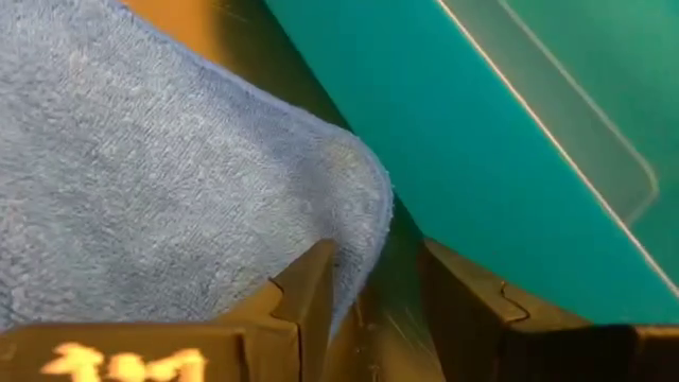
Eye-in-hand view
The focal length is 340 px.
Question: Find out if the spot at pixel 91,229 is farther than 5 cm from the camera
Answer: Yep

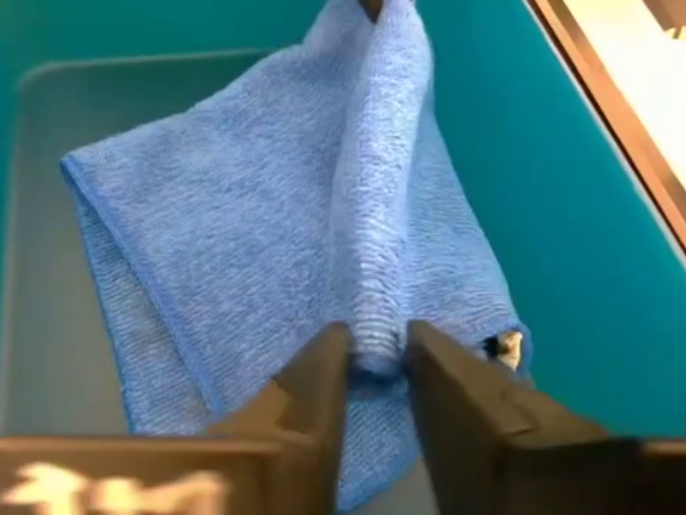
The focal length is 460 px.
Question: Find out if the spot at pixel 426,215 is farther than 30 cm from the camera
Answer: Nope

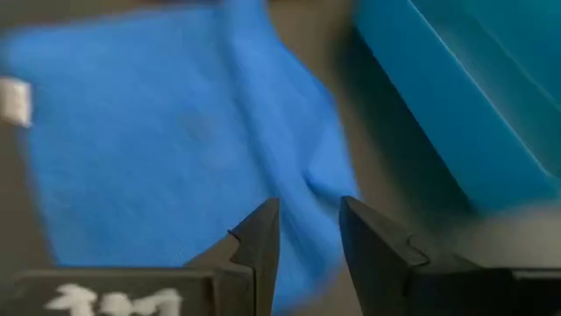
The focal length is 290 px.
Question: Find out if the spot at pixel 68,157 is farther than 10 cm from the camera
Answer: Yep

